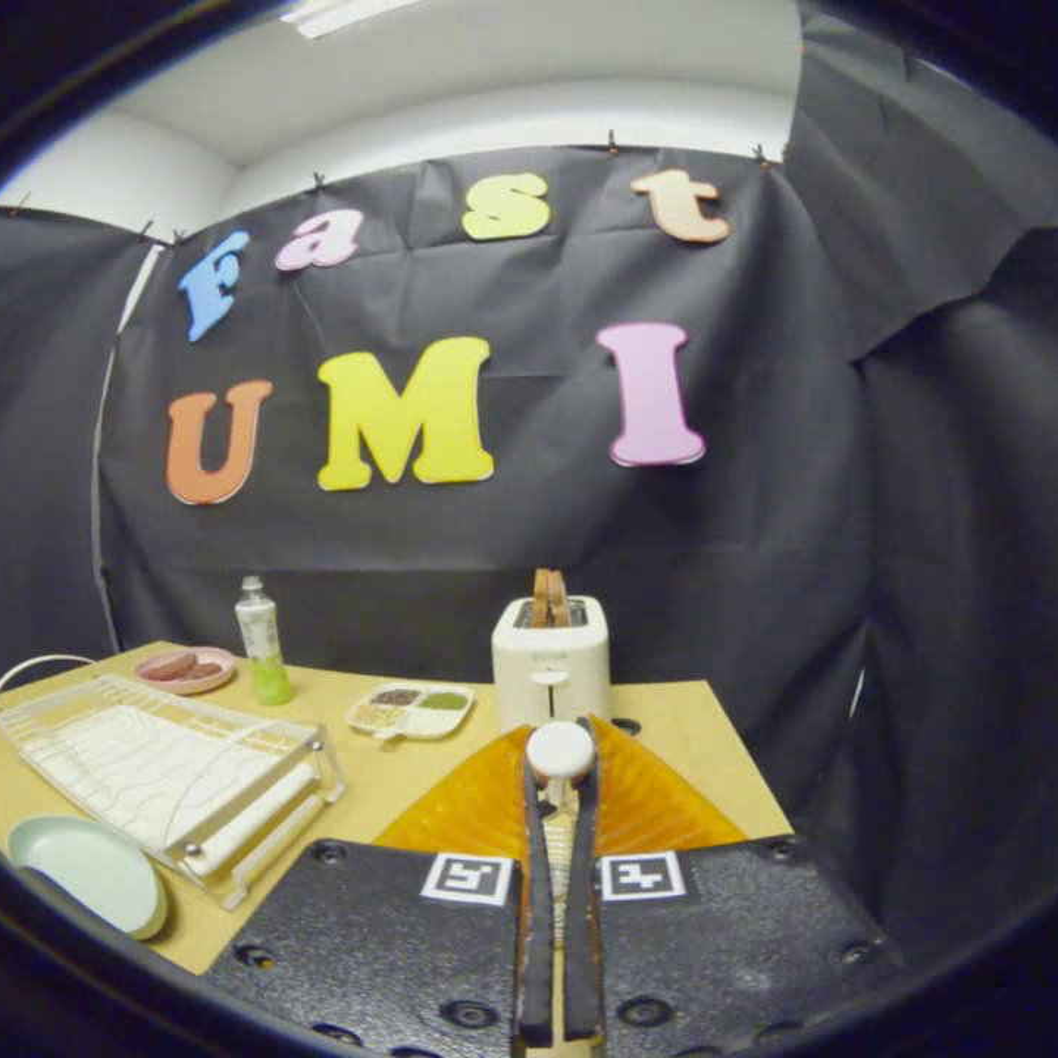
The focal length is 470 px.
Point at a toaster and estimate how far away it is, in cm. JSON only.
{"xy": [544, 659], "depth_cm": 44.8}
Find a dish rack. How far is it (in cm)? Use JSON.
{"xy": [204, 751], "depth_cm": 37.1}
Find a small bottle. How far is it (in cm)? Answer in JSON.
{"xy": [257, 607], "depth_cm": 56.9}
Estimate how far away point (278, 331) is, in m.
0.787
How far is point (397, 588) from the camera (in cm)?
79.9
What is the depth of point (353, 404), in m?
0.796
